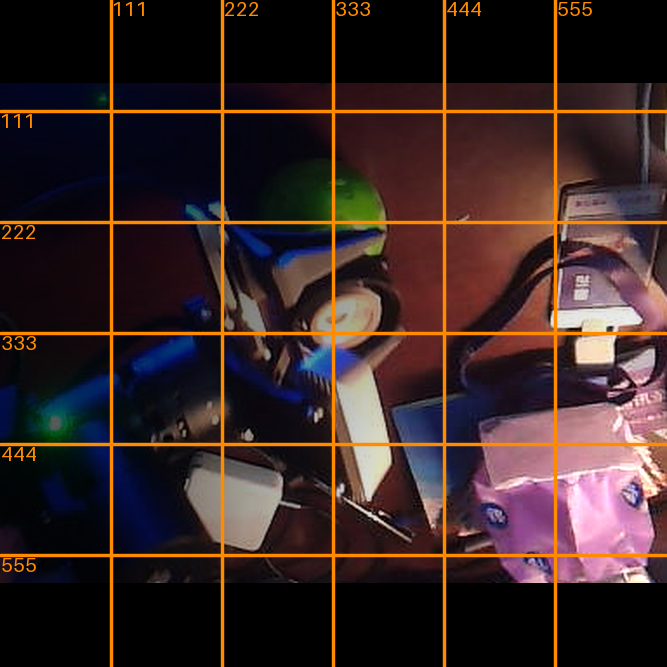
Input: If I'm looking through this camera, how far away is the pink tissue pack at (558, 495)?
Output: roughly 57 cm
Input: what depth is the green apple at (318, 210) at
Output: roughly 47 cm
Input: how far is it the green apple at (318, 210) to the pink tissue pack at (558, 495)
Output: roughly 27 cm
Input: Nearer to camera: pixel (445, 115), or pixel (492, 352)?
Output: pixel (445, 115)
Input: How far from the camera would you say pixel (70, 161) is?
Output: roughly 51 cm
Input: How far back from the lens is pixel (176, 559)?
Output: roughly 33 cm
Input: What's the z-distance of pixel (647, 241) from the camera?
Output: roughly 56 cm
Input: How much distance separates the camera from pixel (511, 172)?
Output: roughly 53 cm
